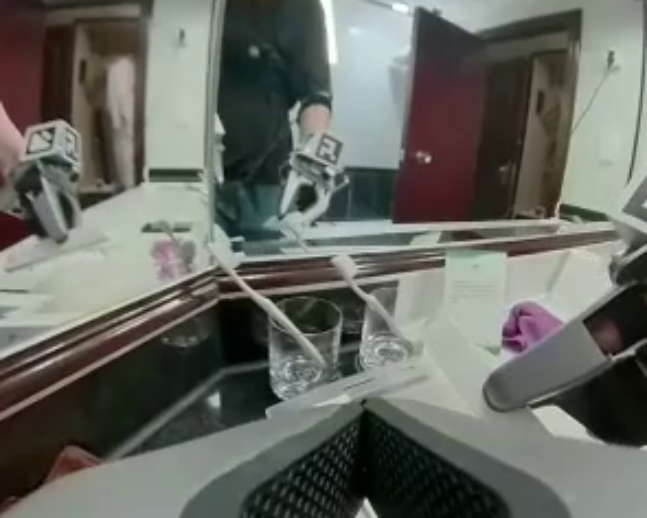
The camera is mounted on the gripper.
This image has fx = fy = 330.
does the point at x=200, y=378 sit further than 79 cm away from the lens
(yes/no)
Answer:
no
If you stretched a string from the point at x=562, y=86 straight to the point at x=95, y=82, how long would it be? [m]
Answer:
2.893 m
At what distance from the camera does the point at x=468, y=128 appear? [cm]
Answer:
193.7 cm
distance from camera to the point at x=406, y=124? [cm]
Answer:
168.6 cm
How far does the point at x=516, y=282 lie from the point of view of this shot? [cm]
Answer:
55.3 cm
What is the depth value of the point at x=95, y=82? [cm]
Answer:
182.4 cm
